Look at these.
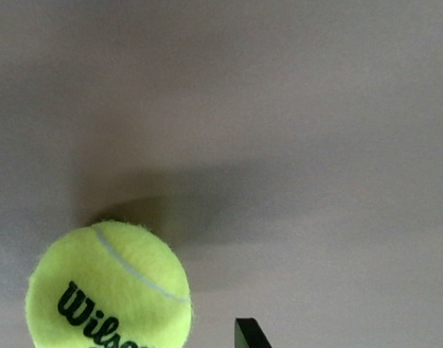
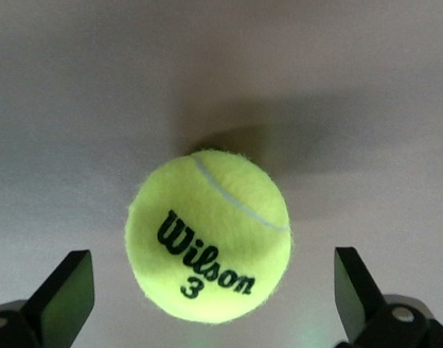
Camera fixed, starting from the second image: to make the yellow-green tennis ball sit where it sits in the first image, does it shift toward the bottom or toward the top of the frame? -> toward the bottom
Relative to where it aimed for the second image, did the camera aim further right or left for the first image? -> right
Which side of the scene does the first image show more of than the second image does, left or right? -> right
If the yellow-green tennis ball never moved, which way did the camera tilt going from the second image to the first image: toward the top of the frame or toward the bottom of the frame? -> toward the top of the frame
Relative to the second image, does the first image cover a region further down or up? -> up
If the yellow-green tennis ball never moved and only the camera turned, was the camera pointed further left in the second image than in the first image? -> yes
